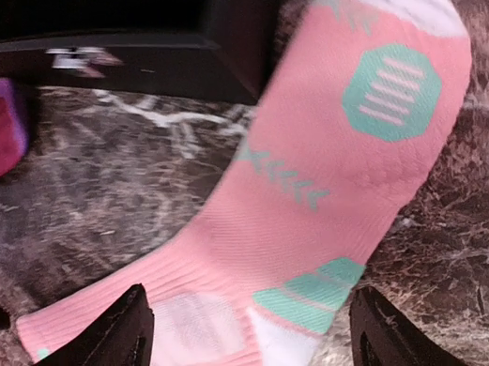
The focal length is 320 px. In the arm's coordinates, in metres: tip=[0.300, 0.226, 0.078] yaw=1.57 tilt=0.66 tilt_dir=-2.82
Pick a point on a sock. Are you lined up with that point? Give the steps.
Sock: pixel (248, 286)
Where the gripper would land if it went straight down: (282, 268)
Error right in the image ≈ -0.018 m
Error up in the image ≈ -0.011 m
Image right, in the arm's axes = (cos(yaw), sin(yaw)) = (cos(1.57), sin(1.57)) = (0.001, 1.000)
Image up, in the arm's axes = (-sin(yaw), cos(yaw)) = (-1.000, 0.001)
Move = error right × image right + error up × image up = -0.018 × (0.001, 1.000) + (-0.011) × (-1.000, 0.001) = (0.011, -0.018) m
New position = tip + move = (0.300, 0.226) + (0.011, -0.018) = (0.311, 0.208) m
Distance to move = √(0.011² + (-0.018)²) = 0.021 m
Lined up (within 0.02 m)? 0.021 ≥ 0.02, so no
